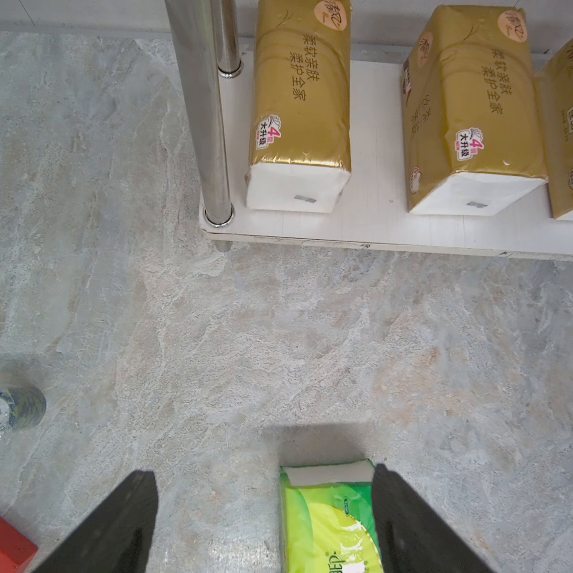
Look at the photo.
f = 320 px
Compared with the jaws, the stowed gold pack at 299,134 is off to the right.
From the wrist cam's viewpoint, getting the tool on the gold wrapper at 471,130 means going up.
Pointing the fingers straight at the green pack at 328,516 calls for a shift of 51mm right and 181mm down.
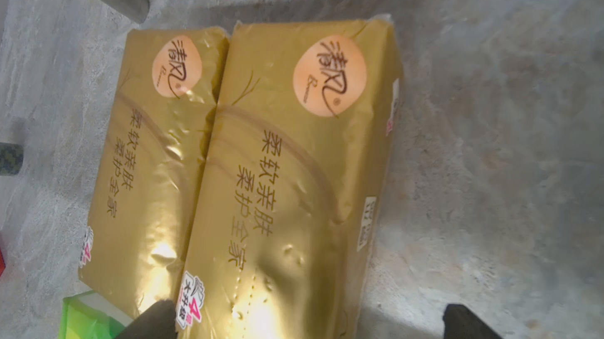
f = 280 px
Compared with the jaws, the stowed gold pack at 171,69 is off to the left.
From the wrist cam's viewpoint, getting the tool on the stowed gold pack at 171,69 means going up.
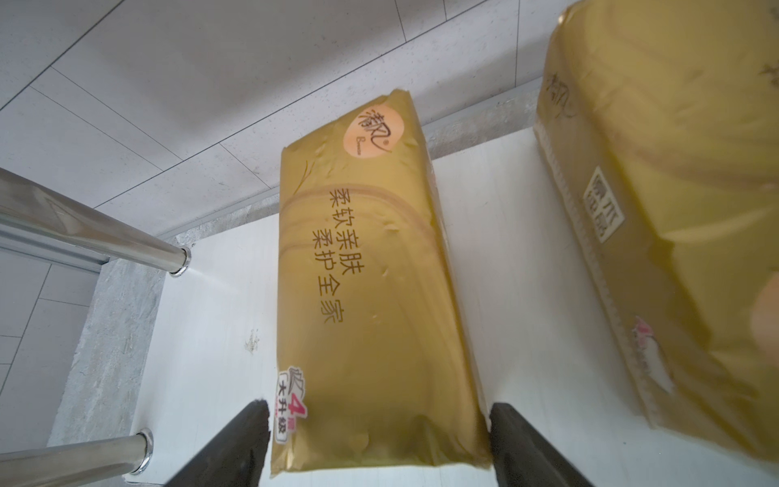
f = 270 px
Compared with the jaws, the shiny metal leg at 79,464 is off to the left.
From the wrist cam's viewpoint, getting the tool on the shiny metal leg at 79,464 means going down.
